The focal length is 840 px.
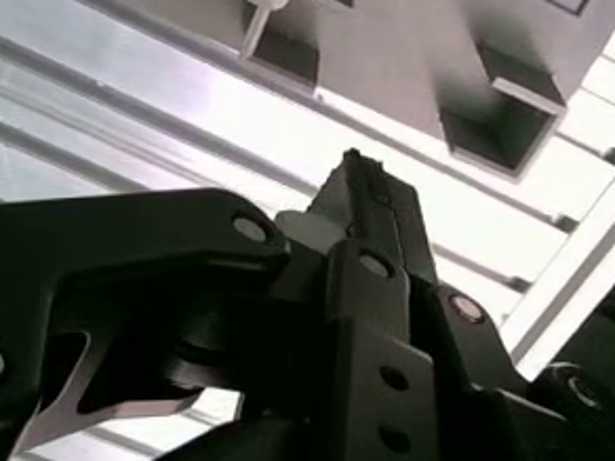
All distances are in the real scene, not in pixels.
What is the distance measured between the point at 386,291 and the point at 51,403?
0.156ft

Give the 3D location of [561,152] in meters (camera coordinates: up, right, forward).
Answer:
(0.036, 0.117, 0.384)

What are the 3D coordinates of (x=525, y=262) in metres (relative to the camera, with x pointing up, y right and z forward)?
(-0.016, 0.109, 0.415)

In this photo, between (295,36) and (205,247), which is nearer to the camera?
(205,247)

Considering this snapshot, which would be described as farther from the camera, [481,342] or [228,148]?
[228,148]

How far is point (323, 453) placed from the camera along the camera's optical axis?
0.08 m

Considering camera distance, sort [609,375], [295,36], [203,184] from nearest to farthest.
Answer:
[295,36]
[203,184]
[609,375]

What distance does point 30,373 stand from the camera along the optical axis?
7.6 centimetres

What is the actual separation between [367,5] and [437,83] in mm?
46

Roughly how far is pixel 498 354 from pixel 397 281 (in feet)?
0.06

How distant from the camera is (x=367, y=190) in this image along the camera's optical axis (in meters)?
0.15

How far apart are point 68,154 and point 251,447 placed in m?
0.34

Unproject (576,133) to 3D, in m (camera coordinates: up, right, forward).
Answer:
(0.044, 0.122, 0.379)

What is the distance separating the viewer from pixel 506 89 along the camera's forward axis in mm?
322

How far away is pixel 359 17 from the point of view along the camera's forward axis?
0.35m

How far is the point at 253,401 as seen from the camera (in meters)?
0.11

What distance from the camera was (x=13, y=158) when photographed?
39.7 cm

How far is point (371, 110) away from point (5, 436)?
1.027ft

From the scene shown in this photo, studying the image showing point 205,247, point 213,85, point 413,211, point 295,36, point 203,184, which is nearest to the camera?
point 205,247

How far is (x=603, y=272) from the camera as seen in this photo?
414mm

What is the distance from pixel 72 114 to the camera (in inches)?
15.18

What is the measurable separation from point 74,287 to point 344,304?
35mm
